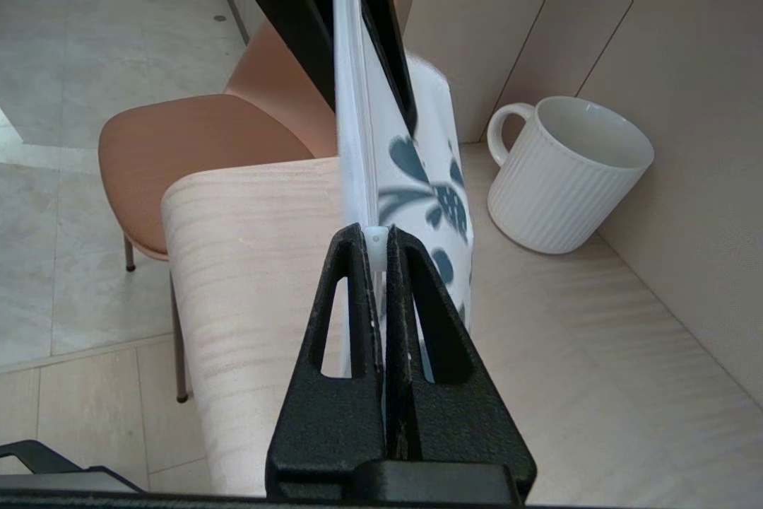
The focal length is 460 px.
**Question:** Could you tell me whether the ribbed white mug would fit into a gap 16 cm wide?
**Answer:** yes

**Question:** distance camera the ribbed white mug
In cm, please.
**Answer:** 31.9

